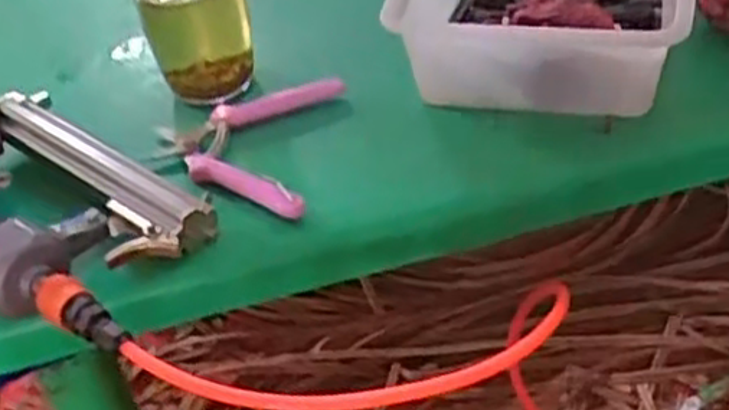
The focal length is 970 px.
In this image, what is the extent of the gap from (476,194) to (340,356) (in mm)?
581

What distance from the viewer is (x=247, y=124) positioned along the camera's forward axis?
71.4 cm

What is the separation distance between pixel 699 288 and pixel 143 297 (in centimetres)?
85.2

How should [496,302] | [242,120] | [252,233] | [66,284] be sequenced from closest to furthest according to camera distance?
[66,284] < [252,233] < [242,120] < [496,302]

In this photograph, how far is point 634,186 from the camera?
26.14 inches

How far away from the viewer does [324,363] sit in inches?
45.79

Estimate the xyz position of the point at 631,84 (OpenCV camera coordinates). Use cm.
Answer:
(19.4, -8.8, 70.2)

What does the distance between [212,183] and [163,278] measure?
83 millimetres

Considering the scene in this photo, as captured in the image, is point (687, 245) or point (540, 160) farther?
point (687, 245)

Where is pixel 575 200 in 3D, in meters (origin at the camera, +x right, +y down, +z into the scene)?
(0.142, -0.003, 0.650)

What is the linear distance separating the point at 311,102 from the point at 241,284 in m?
0.163

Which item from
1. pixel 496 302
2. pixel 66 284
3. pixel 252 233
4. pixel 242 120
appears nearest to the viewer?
pixel 66 284

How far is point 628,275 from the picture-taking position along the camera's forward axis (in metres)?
1.263

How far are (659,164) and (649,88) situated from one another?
73 millimetres

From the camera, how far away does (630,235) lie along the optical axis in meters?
1.252

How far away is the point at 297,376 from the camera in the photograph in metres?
1.162

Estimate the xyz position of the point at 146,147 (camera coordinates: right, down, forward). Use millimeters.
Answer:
(-163, -43, 729)

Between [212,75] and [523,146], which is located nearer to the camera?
[523,146]

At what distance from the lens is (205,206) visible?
0.616 metres

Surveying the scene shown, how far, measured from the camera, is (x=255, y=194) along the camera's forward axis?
0.637 meters

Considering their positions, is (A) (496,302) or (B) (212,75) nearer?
(B) (212,75)

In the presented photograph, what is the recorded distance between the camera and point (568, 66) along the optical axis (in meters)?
0.682

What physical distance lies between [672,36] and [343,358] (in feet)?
2.133
